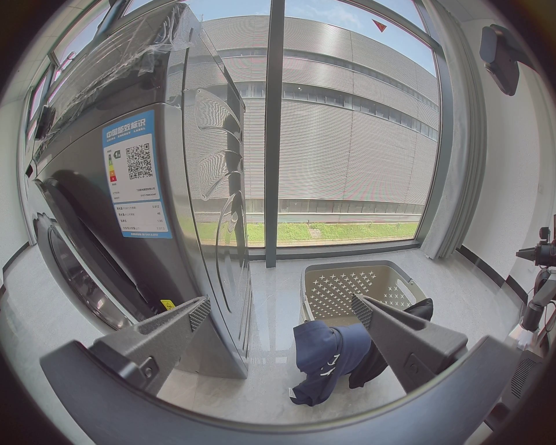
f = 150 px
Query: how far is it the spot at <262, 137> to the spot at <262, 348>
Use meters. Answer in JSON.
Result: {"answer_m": 0.986}
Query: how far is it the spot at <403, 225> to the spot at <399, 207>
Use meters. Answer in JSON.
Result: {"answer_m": 0.221}
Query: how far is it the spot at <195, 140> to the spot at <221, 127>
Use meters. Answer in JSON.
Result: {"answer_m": 0.103}
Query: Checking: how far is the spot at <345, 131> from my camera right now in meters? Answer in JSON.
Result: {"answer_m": 0.793}
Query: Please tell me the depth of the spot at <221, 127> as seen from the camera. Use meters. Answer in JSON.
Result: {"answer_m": 0.211}
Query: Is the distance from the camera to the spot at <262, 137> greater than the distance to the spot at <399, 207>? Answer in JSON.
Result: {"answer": false}
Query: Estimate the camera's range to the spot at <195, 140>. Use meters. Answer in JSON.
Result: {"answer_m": 0.134}
